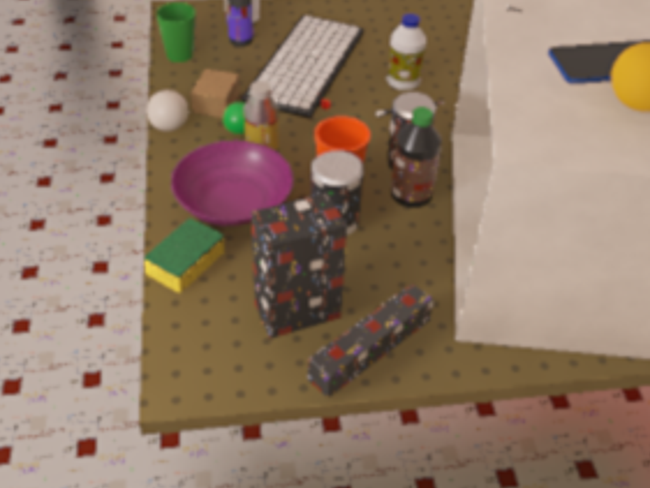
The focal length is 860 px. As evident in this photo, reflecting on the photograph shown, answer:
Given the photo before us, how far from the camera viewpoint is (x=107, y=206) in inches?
99.53

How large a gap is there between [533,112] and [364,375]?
390 millimetres

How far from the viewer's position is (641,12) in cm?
117.6

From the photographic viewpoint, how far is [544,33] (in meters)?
1.13

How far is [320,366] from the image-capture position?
3.481ft

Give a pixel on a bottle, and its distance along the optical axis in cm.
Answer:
[415,160], 126.6 cm

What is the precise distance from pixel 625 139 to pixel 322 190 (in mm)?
427

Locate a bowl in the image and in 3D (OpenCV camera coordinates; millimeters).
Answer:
(230, 181), at (-148, -99, 1357)

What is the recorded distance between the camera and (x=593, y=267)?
103.3 centimetres

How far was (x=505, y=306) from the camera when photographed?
3.601ft

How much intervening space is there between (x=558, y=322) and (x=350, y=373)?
275mm

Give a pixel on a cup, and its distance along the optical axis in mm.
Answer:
[176,31], 1534 mm

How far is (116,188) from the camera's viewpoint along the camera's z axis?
258.6cm

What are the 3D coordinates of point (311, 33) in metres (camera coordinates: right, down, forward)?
(-0.025, -0.405, 1.648)

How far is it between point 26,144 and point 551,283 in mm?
2086

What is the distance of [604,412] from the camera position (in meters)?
2.08

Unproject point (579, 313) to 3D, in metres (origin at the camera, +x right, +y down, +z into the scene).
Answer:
(0.322, 0.087, 1.093)
